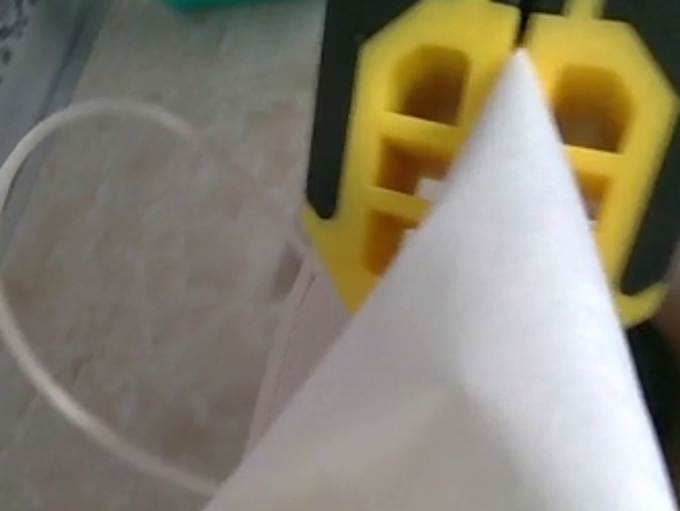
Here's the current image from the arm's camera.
If I'm looking through this camera, how far away is the spot at pixel 285,27? Reply in plain English.
Relative to the camera, the spot at pixel 285,27 sits at a depth of 64.8 centimeters.

If I'm looking through this camera, how far away is the spot at pixel 91,318? Reply in plain English.
Relative to the camera, the spot at pixel 91,318 sits at a depth of 58.6 centimeters.

If I'm looking through this camera, how far away is the spot at pixel 161,219? Reply in plain English.
Relative to the camera, the spot at pixel 161,219 sits at a depth of 60.5 centimeters.

If I'm looking through this camera, how far away is the spot at pixel 586,95? Reply in plain English.
Relative to the camera, the spot at pixel 586,95 sits at a depth of 11.4 centimeters.

